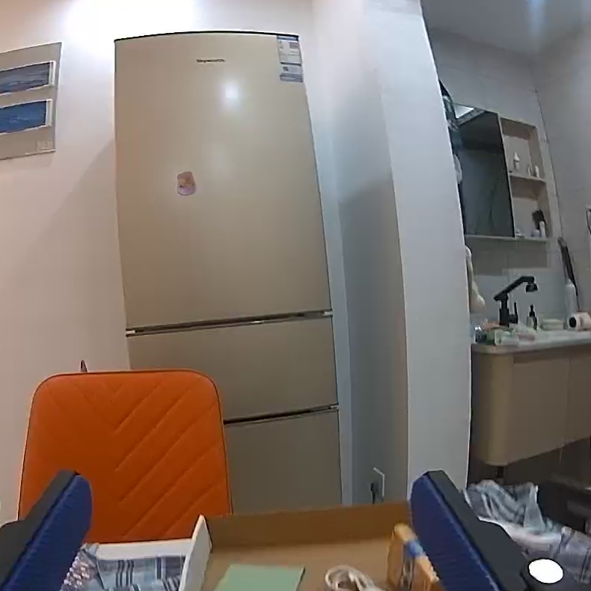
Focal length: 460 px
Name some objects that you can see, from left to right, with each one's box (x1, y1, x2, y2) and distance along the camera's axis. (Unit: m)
- orange chair: [19, 370, 231, 542], 0.688 m
- beige refrigerator: [115, 32, 340, 512], 1.122 m

